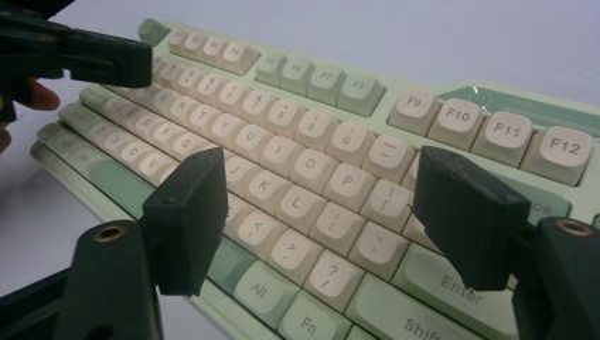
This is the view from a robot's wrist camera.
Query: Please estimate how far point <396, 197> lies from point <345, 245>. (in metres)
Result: 0.028 m
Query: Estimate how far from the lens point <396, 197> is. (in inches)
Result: 4.8 in
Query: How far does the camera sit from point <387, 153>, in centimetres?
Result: 12.9 cm
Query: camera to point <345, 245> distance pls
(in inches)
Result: 4.7 in
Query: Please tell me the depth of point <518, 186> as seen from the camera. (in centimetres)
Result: 11.0 cm
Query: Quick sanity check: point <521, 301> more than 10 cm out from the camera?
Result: no
